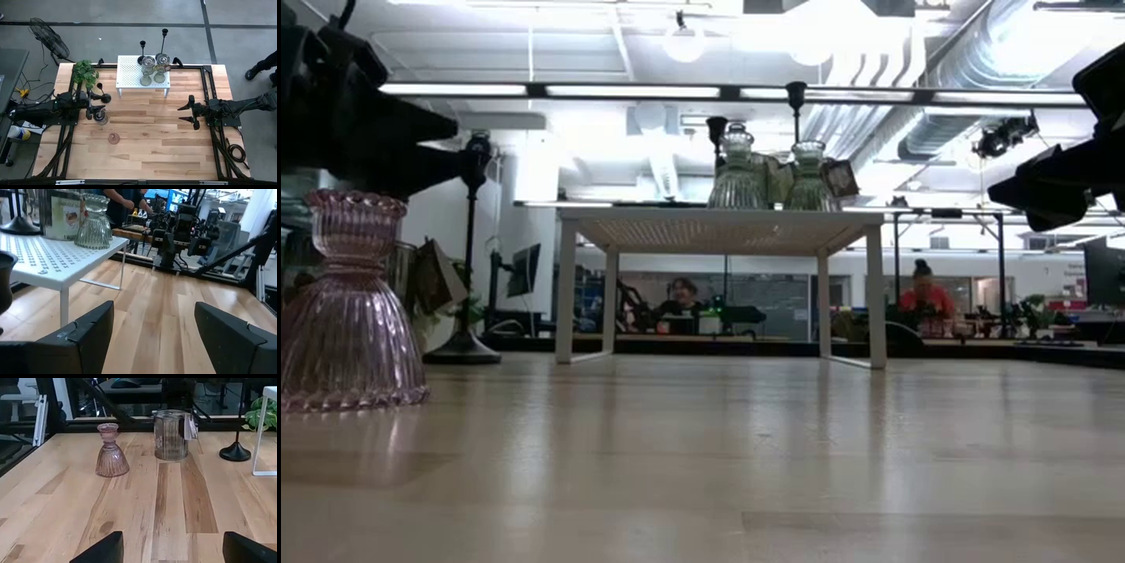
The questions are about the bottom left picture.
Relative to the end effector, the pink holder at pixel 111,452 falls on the left.
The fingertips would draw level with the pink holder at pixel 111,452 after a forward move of 14.9 inches.
